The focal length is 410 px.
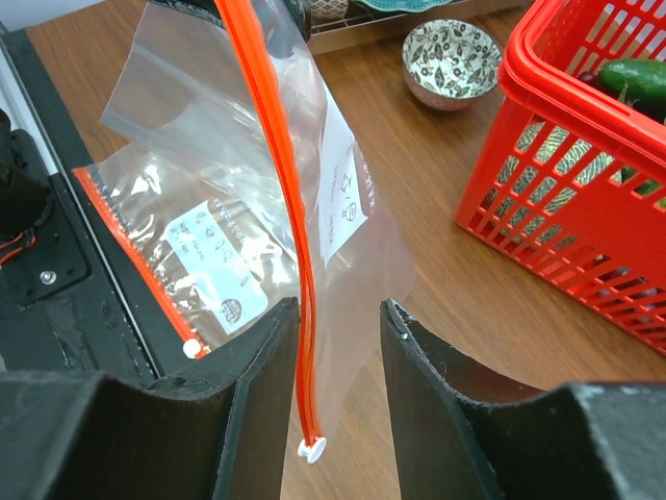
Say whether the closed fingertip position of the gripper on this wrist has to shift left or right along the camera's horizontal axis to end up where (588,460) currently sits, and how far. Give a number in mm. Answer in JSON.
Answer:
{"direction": "right", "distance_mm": 20}

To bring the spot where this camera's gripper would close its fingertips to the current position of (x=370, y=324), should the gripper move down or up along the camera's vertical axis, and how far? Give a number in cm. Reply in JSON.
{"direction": "down", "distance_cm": 4.8}

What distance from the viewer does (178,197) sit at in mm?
442

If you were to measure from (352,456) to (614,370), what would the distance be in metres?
0.275

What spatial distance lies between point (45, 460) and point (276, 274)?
1.288 ft

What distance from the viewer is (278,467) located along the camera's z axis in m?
0.104

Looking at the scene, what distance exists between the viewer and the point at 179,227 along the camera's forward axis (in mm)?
430

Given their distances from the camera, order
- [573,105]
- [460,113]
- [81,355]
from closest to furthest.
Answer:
[573,105] < [81,355] < [460,113]

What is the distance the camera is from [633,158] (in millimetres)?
221

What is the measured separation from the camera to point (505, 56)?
23.0 cm

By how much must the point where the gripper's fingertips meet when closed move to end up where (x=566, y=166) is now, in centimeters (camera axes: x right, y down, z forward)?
(15.8, -8.1, 13.3)

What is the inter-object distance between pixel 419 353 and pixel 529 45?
0.683 ft

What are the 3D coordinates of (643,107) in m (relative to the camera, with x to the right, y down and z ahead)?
(0.310, -0.152, 0.414)

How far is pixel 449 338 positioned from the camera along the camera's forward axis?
40.8cm

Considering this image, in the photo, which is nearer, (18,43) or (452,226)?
(452,226)

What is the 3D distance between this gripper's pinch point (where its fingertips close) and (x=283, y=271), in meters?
0.278

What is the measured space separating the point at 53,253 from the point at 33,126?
171mm

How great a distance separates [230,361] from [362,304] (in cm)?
31.9

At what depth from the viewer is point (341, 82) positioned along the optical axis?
0.510 metres

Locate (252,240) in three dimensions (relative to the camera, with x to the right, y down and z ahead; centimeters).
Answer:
(-9.3, -1.7, 43.0)

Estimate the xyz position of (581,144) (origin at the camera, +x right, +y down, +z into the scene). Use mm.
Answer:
(162, -75, 273)

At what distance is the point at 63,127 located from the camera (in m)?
0.468

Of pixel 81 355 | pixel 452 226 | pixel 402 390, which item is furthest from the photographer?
pixel 452 226

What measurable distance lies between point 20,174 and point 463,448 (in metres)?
0.464

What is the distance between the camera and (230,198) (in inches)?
17.50

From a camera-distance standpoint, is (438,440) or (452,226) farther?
(452,226)

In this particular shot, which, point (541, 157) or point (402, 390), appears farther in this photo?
point (541, 157)
